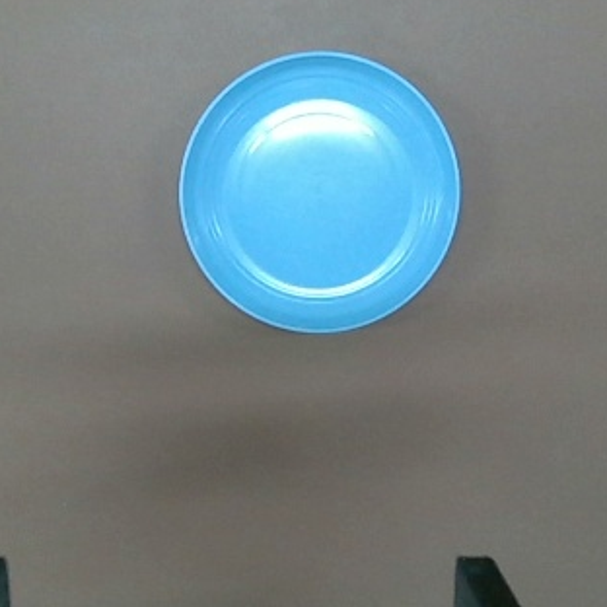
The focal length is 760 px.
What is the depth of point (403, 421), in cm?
58.7
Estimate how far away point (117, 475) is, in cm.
59.3
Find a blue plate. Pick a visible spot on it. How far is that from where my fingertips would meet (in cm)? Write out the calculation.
Where the fingertips would meet: pixel (235, 573), depth ≈ 16.4 cm
Blue plate: pixel (321, 191), depth ≈ 55.1 cm
Forward = object depth - fingertip depth = 55.1 - 16.4 = 38.7 cm
Right of the fingertips ≈ 3.9 cm
Down from the fingertips ≈ -13.3 cm
Straight-line distance = √(forward² + right² + down²) = √(38.7² + 3.9² + (-13.3)²) = 41.1 cm
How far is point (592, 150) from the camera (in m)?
0.553
